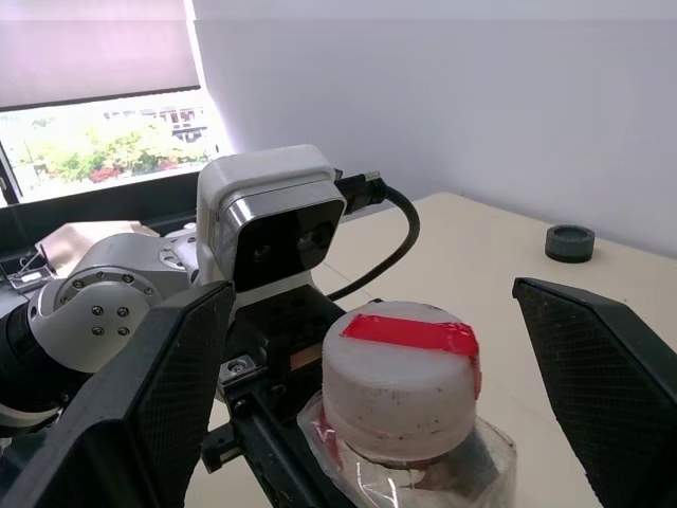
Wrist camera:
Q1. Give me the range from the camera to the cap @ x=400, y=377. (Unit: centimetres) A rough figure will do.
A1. Around 9 cm.

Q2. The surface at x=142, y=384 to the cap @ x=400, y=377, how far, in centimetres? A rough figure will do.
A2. Around 5 cm.

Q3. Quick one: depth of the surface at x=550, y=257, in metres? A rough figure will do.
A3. Around 0.58 m.

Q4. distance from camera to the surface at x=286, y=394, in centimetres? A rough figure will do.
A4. Around 15 cm.

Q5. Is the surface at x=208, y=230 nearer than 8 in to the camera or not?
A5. Yes.

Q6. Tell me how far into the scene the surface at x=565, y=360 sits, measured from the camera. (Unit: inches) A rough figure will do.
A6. Around 3 in.

